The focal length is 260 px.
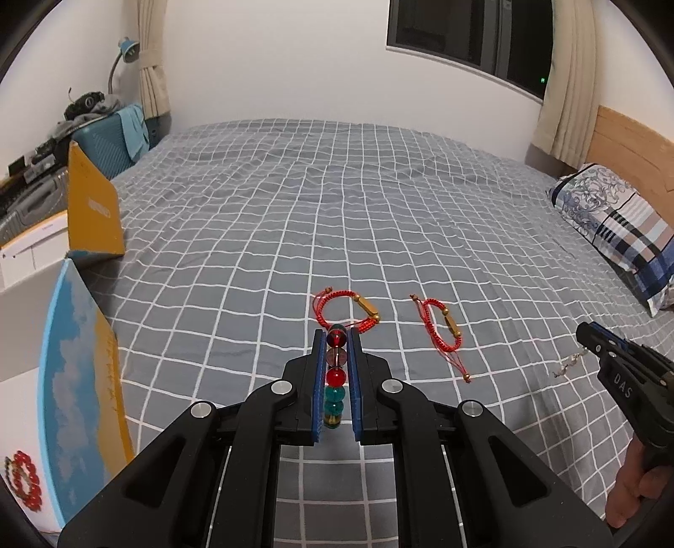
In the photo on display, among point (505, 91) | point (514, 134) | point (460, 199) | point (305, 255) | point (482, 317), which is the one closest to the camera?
point (482, 317)

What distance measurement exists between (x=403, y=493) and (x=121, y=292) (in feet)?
1.249

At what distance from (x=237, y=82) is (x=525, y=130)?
1322mm

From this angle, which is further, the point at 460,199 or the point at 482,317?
the point at 460,199

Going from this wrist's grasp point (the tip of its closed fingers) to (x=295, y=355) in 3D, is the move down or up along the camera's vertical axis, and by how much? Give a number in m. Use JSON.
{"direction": "down", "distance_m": 0.040}

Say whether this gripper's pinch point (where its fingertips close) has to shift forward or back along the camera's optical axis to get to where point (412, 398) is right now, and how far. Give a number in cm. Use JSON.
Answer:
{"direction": "back", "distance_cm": 5.8}

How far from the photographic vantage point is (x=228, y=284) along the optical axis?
0.976 ft

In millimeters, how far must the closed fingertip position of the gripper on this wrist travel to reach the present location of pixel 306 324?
140

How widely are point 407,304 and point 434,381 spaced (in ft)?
0.339

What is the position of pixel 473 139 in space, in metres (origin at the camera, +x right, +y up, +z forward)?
(0.624, 0.620, 0.928)

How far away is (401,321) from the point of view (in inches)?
10.89

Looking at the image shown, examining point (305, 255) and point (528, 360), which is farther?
point (305, 255)

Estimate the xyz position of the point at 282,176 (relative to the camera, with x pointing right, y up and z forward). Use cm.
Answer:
(-13.4, 25.6, 61.5)

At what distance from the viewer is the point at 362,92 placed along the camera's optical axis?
2.747 ft

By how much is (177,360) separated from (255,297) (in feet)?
0.374

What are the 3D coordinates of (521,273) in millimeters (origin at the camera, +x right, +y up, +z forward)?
(338, 6, 383)

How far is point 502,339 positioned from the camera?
26.5 centimetres

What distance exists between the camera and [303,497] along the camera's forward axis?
143 millimetres

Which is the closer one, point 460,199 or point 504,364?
point 504,364

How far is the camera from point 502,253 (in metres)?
0.434

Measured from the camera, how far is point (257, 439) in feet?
0.184

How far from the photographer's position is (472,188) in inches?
27.52

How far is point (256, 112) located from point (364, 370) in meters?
1.128

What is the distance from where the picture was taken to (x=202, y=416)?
0.204 feet

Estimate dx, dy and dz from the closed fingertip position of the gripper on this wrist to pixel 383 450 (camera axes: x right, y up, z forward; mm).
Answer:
(40, -106, 44)

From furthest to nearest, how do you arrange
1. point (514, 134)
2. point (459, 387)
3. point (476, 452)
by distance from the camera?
point (514, 134) → point (459, 387) → point (476, 452)

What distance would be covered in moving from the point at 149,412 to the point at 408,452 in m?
0.229
